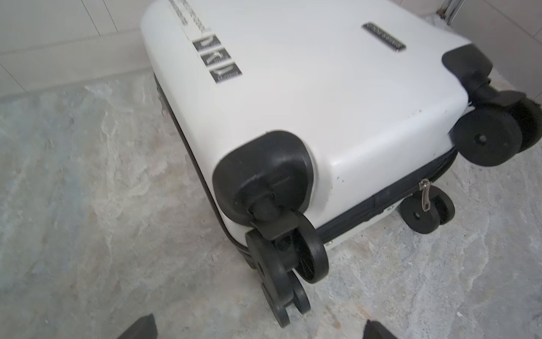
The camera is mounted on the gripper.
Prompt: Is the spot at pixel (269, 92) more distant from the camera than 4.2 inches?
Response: yes

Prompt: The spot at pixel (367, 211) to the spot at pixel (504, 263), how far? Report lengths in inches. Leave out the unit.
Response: 11.2

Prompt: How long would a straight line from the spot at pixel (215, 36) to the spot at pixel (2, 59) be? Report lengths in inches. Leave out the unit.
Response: 21.9

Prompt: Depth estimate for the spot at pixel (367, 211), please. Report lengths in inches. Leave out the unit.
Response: 11.1

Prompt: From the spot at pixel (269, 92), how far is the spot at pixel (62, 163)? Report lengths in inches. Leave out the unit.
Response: 17.6

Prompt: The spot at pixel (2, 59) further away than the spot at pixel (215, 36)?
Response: yes

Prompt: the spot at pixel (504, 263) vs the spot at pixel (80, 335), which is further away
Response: spot at pixel (504, 263)

